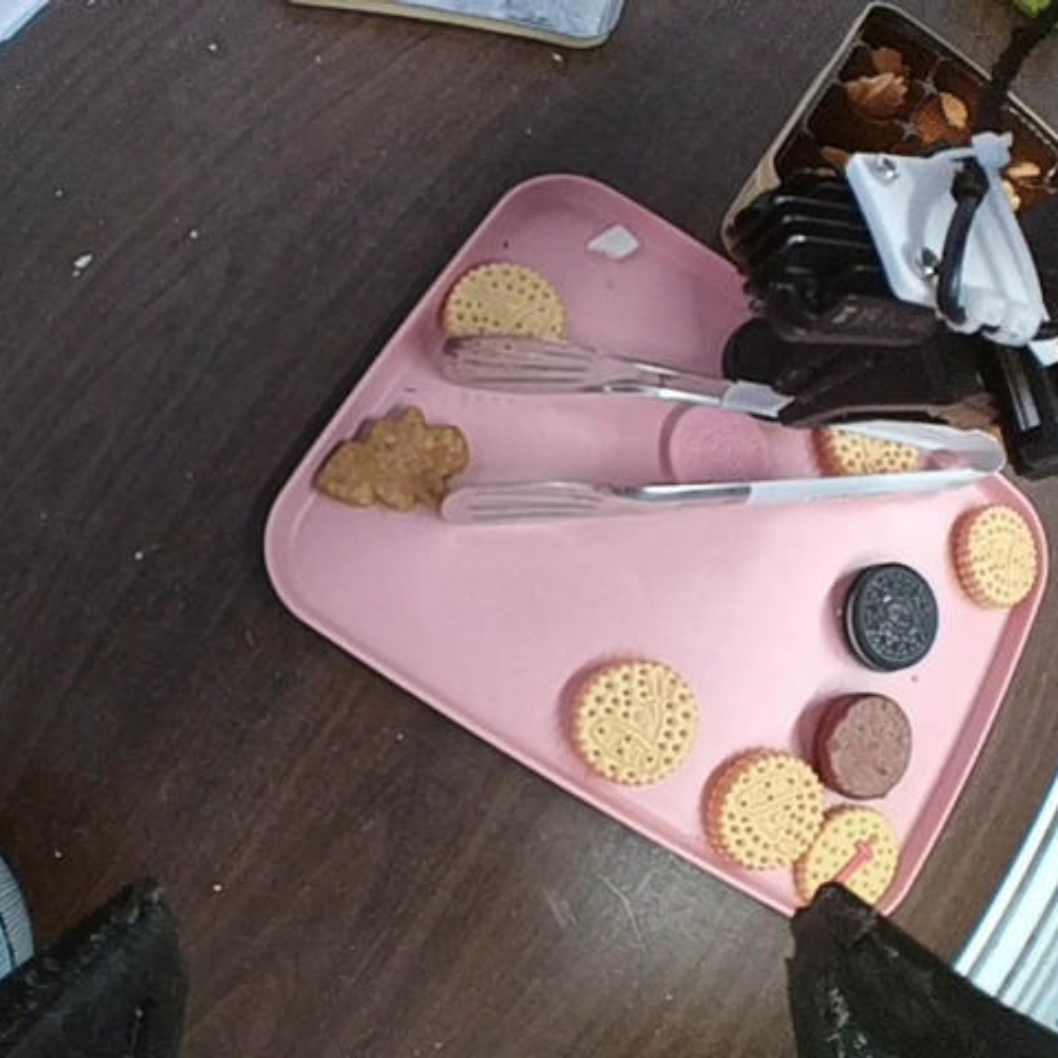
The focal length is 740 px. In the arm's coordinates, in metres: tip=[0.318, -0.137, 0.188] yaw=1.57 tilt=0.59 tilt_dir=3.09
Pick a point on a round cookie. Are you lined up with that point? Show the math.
Round cookie: at (633, 721)
Going straight down, the gripper lands at: (471, 770)
Offset right in the picture: about 0.059 m
Offset up in the picture: about 0.018 m
Picture right, in the arm's axes = (cos(yaw), sin(yaw)) = (cos(1.57), sin(1.57)) = (0.001, 1.000)
Picture up, in the arm's axes = (-sin(yaw), cos(yaw)) = (-1.000, 0.001)
Move = offset right * picture right + offset up * picture up = 0.059 * (0.001, 1.000) + 0.018 * (-1.000, 0.001) = (-0.018, 0.059) m
Target = tip + move = (0.318, -0.137) + (-0.018, 0.059) = (0.300, -0.078) m
Distance to move = sqrt((-0.018)^2 + 0.059^2) = 0.062 m
Lined up (within 0.02 m)? 0.062 >= 0.02, so no
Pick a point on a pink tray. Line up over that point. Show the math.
Pink tray: at (488, 618)
Going straight down, the gripper lands at: (471, 770)
Offset right in the picture: about 0.006 m
Offset up in the picture: about 0.057 m
Picture right, in the arm's axes = (cos(yaw), sin(yaw)) = (cos(1.57), sin(1.57)) = (0.001, 1.000)
Picture up, in the arm's axes = (-sin(yaw), cos(yaw)) = (-1.000, 0.001)
Move = offset right * picture right + offset up * picture up = 0.006 * (0.001, 1.000) + 0.057 * (-1.000, 0.001) = (-0.057, 0.006) m
Target = tip + move = (0.318, -0.137) + (-0.057, 0.006) = (0.261, -0.131) m
Distance to move = sqrt((-0.057)^2 + 0.006^2) = 0.057 m
Lined up before the move (within 0.02 m)? 0.057 >= 0.02, so no
